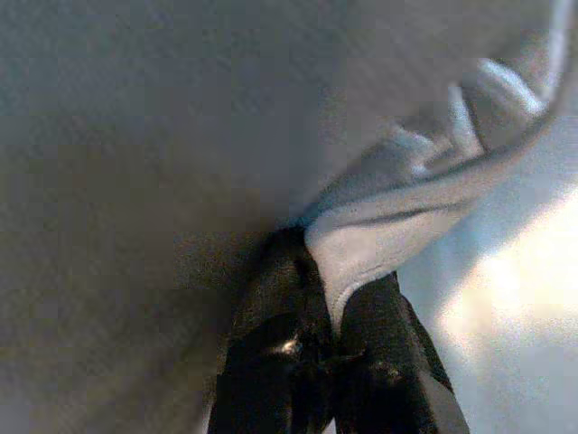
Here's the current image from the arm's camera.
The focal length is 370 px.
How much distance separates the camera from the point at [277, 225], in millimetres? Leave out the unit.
78
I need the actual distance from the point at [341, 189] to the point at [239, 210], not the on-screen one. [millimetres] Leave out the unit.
21
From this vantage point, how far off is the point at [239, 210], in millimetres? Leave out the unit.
75
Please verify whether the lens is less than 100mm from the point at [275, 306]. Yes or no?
yes
